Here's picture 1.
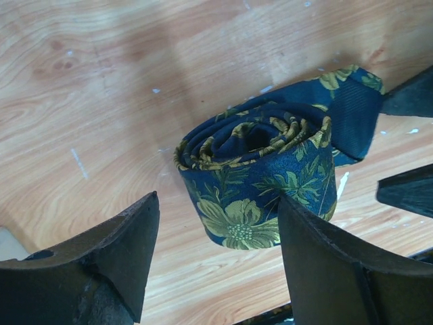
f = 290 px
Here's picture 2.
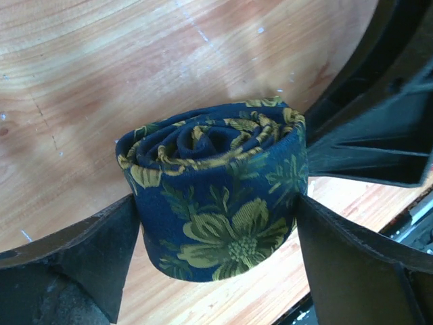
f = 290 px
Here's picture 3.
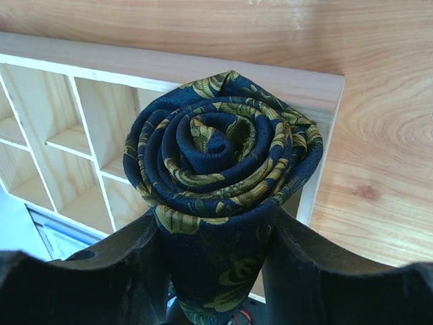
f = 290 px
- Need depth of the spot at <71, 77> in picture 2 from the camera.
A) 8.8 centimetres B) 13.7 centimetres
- B)
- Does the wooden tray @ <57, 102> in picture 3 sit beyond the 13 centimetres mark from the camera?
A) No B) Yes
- B)
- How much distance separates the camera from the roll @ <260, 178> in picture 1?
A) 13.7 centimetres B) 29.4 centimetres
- A)
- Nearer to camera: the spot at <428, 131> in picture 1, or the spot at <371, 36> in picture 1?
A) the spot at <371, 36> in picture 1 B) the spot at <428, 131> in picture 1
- A)
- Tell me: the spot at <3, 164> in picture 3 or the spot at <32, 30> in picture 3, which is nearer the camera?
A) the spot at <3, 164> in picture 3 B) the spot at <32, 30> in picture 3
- B)
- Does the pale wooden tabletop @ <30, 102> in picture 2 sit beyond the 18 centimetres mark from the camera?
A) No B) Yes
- A)
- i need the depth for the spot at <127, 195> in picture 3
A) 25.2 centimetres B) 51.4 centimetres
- A)
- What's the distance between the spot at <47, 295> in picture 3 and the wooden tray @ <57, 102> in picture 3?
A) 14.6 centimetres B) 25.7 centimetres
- B)
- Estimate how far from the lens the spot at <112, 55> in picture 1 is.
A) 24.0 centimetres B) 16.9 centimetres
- B)
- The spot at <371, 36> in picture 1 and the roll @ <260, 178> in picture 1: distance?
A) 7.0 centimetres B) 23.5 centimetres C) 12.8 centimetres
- C)
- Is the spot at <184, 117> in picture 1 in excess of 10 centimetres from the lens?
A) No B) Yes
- B)
